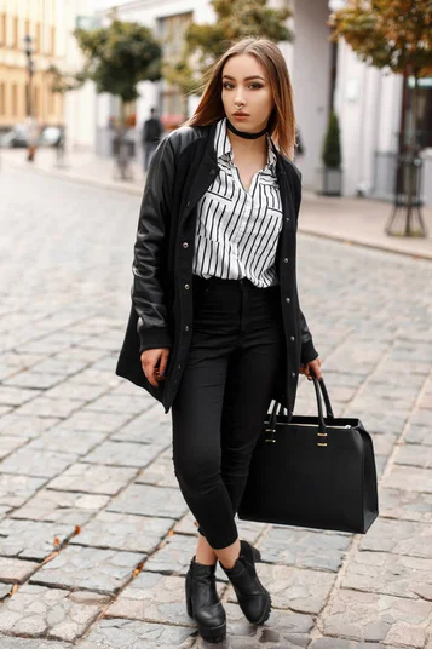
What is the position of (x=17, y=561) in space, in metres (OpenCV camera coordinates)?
(-0.73, 0.87, 4.03)

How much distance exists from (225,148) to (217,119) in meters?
0.13

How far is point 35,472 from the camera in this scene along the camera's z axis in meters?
5.07

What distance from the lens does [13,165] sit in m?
37.2

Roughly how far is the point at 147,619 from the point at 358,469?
34.3 inches

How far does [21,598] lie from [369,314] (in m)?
6.20

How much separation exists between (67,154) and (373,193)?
26.2m

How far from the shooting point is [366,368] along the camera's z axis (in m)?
7.37

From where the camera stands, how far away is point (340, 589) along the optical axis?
12.6ft

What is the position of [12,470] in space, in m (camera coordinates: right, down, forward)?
(-0.95, 0.68, 5.10)

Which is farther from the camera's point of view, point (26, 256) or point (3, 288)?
point (26, 256)

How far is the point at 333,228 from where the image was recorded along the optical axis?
16888 millimetres

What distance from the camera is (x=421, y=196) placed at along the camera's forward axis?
21.5 metres

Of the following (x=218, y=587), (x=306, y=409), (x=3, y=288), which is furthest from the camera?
(x=3, y=288)

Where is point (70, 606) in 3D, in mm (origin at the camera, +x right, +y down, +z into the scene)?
(-484, 938, 3655)

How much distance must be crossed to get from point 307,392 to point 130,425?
1423mm

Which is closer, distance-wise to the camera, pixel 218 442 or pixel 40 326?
pixel 218 442

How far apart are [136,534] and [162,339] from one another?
139 centimetres

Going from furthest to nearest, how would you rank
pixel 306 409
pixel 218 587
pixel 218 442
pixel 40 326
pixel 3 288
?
pixel 3 288
pixel 40 326
pixel 306 409
pixel 218 587
pixel 218 442

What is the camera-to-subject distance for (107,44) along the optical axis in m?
28.3

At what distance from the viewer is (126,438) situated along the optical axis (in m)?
5.66

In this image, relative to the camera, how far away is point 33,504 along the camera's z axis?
4655 mm

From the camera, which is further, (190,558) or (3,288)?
(3,288)
